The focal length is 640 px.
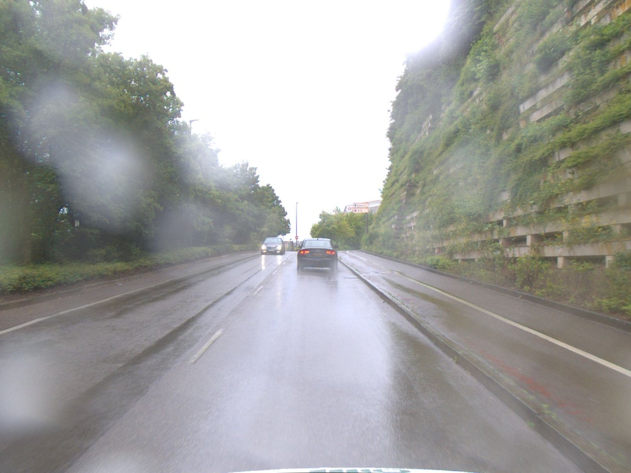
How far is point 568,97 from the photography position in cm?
1608

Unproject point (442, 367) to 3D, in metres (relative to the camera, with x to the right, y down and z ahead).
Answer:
(1.49, 1.47, 7.44)

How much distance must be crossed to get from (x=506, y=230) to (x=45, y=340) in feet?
45.4

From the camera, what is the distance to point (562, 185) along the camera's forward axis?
591 inches

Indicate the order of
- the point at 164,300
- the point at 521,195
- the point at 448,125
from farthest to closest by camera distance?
the point at 448,125 → the point at 521,195 → the point at 164,300

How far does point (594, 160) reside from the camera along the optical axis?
14.0 meters

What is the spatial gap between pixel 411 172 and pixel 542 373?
4060cm

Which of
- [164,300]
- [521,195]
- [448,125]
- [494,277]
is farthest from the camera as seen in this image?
[448,125]

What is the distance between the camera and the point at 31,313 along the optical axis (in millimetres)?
11866

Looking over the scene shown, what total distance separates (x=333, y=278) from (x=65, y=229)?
11281mm

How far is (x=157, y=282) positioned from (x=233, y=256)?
85.2ft

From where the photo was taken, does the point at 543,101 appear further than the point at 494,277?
Yes

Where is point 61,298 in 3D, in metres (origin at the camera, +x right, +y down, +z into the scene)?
(-5.71, 1.32, 14.43)

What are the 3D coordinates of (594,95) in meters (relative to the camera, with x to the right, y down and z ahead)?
(6.79, -3.28, 15.40)

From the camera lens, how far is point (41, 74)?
51.7 ft

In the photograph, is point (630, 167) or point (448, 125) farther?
point (448, 125)

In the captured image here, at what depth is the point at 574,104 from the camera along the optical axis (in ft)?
56.5

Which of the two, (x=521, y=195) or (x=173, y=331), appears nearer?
(x=173, y=331)

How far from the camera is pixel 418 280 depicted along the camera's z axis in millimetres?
19347

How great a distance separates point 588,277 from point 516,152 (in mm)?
7147

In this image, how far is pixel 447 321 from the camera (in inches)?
406

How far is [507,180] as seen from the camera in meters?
20.0

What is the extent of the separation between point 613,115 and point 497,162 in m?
7.80
